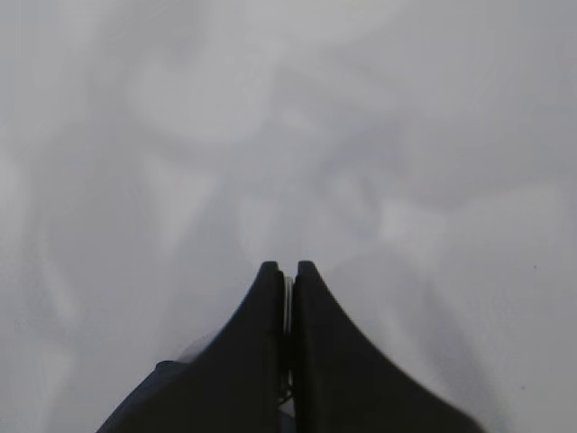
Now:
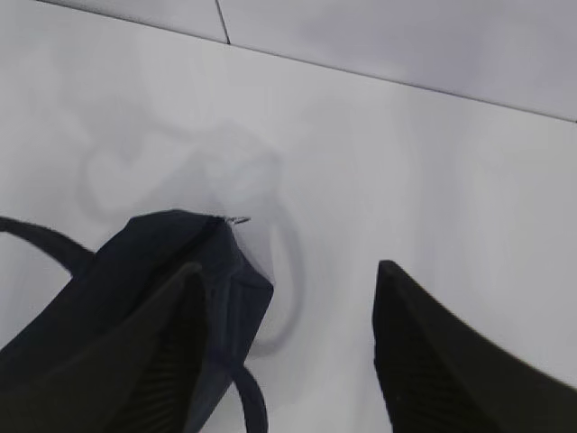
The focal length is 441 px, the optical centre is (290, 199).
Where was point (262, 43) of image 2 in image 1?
out of view
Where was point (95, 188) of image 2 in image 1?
[43, 281]
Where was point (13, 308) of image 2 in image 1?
out of view
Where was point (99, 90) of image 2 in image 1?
[35, 93]
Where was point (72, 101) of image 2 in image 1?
[0, 124]
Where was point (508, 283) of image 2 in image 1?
out of view
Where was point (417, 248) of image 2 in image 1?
out of view
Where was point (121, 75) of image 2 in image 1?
[63, 55]
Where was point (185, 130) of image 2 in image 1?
[178, 131]
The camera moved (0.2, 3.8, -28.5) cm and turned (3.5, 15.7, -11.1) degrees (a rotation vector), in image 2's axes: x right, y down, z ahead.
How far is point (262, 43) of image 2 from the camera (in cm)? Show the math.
Same point in image 1: out of view, so can't triangulate
Depth by eye ≈ 51.5 cm
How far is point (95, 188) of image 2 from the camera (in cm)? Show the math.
Same point in image 1: (43, 281)
Lens distortion: small
Corrected for the turn = (43, 281) rotated by (-3.5, -15.7, 11.1) degrees = (-173, 257)
Parallax in x = -173 - 95 = -268 px
Pixels from centre = -173 - 290 = -463 px
Depth = (focal length · move right - pixels from centre · move ahead) / parallax = (441 · 0.2 - (-463) · (-28.5)) / (-268) = (88.2 - 13195.5) / (-268) = -13107.3 / (-268) = 48.9 cm
